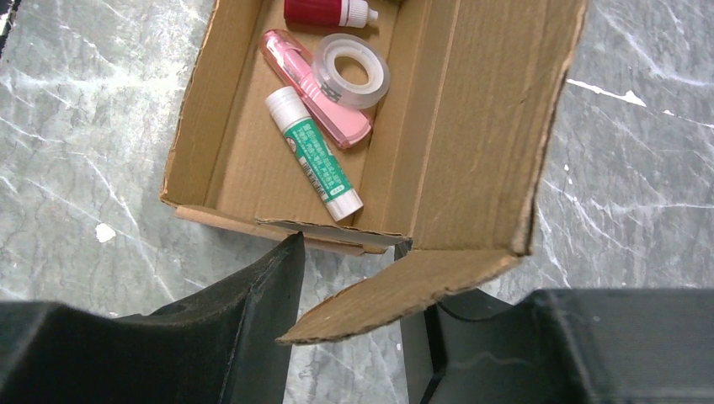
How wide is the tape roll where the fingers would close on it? The tape roll is roughly 4.8 cm across.
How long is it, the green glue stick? In the real world, the longest dimension of the green glue stick is about 8.3 cm.
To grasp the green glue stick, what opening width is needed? The true width of the green glue stick is 1.9 cm.
